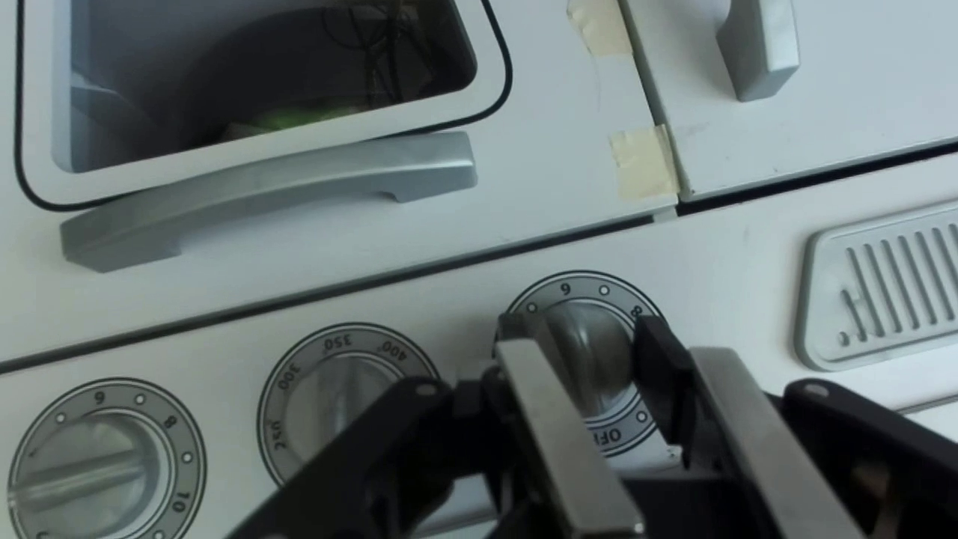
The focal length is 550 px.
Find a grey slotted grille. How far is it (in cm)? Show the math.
Position in the image: (891, 285)
Edges: (865, 222), (895, 348)
Size in the image = √((895 − 865)² + (348 − 222)²) = 130 px
Real size ≈ 4.0 cm
Depth = focal length × real size / size in the image = 550 × 4.0 / 130 = 16.9 cm
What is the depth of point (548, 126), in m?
0.18
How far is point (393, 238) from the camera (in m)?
0.17
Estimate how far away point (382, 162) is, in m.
0.16
